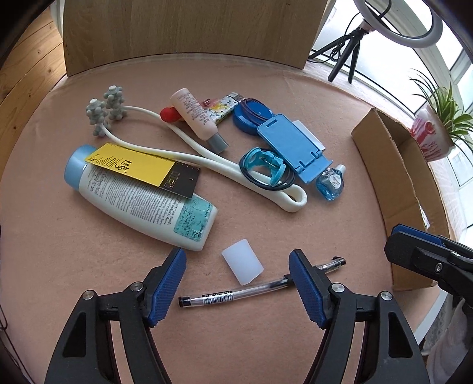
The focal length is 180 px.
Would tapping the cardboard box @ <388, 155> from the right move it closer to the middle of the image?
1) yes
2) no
1)
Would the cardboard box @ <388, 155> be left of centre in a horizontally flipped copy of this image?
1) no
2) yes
2)
